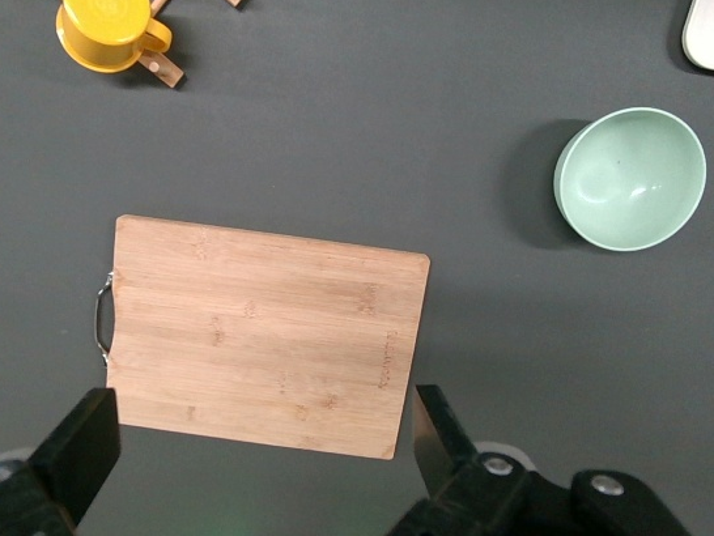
Prompt: Is my end effector aligned on the wooden board at [264, 339] inside 2 inches? True or false?
Response: False

Prompt: Advance the TCP 40 inches along its approach direction: would it remain short of the wooden board at [264, 339]? True or false?
Response: False

